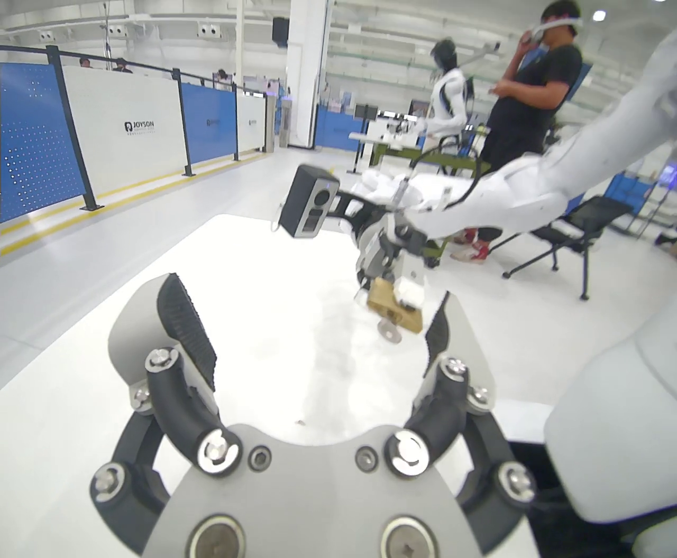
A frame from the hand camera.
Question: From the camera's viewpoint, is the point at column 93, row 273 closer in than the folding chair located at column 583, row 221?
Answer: Yes

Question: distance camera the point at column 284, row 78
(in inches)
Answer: Looks like 178.2 in.

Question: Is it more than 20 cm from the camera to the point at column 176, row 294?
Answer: No

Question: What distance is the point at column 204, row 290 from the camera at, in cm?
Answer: The depth is 45.4 cm.

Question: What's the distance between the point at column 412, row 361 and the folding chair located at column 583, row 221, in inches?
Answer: My estimate is 100.7 in.

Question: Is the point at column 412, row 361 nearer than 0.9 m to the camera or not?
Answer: Yes

